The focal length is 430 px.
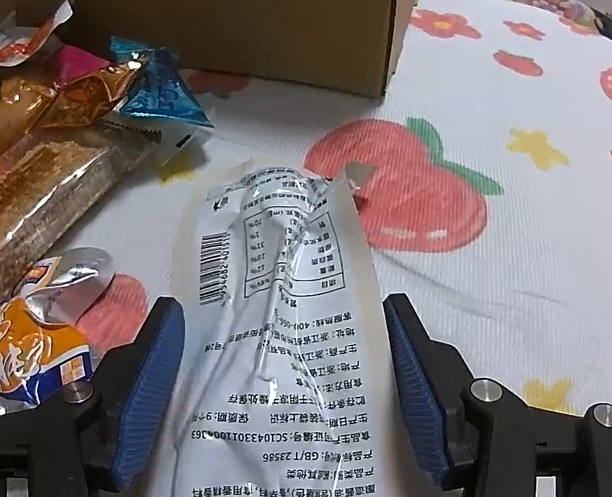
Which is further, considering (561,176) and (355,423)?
(561,176)

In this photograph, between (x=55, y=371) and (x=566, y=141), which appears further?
(x=566, y=141)

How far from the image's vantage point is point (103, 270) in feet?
0.43

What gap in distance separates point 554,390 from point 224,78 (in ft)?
0.68

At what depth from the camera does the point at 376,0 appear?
6.26 inches

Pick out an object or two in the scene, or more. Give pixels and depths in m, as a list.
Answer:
- white pouch (294, 368): 0.110 m

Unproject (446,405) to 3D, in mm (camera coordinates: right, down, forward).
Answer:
(29, 32, 80)

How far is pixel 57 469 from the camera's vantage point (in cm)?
5.8

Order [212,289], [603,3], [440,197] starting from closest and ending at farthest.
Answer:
1. [212,289]
2. [440,197]
3. [603,3]

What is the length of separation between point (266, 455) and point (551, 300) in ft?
0.35

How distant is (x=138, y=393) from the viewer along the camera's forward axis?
8.3 centimetres

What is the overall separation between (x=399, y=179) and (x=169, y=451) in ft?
0.42

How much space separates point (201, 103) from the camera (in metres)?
0.20

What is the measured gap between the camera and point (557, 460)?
68mm

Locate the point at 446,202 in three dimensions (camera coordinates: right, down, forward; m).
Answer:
(0.055, -0.017, 0.160)

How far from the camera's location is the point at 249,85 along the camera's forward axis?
21.0 centimetres

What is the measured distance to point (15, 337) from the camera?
0.10 metres

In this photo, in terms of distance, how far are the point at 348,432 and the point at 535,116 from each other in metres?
0.19
